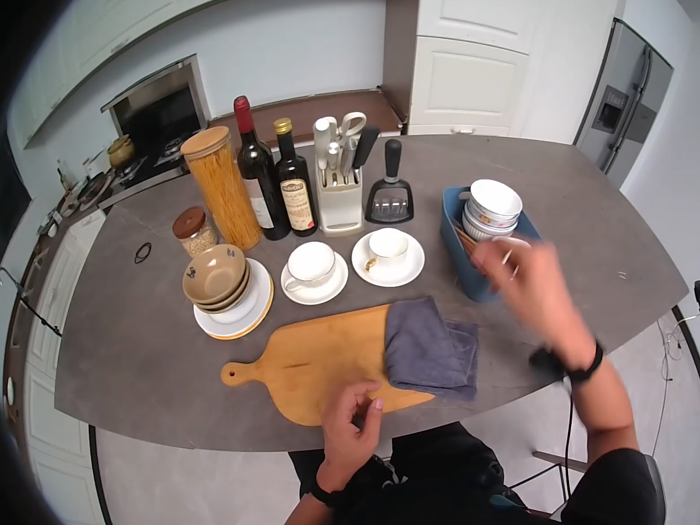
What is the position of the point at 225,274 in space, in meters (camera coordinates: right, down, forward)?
(-0.233, 0.022, 0.476)

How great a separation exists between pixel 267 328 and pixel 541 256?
0.452 meters

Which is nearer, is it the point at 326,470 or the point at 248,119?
the point at 326,470

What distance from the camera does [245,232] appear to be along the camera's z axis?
60.0 cm

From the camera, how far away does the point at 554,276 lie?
0.236m

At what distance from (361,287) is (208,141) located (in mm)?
403

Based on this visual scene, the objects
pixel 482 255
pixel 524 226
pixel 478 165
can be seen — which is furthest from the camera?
pixel 478 165

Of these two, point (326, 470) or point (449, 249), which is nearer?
point (326, 470)

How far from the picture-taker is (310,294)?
0.517 m

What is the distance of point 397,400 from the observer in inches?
15.06

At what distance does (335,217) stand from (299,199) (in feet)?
0.298

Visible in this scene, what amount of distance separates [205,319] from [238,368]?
0.133 metres

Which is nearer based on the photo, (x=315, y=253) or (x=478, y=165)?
(x=315, y=253)

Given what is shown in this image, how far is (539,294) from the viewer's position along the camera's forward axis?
0.778 ft

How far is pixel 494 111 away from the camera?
3.850ft

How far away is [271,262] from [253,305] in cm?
12.7

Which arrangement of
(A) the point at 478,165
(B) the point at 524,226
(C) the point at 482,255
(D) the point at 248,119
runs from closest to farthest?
(C) the point at 482,255
(D) the point at 248,119
(B) the point at 524,226
(A) the point at 478,165

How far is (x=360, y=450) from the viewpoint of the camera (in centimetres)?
30.0

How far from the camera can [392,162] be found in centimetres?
52.4

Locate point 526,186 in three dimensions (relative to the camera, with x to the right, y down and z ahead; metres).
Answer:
(0.531, -0.241, 0.701)

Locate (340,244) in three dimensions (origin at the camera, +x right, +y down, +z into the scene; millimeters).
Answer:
(-20, -38, 590)

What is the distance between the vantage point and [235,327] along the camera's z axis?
1.578 ft

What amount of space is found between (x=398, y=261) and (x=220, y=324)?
373 mm
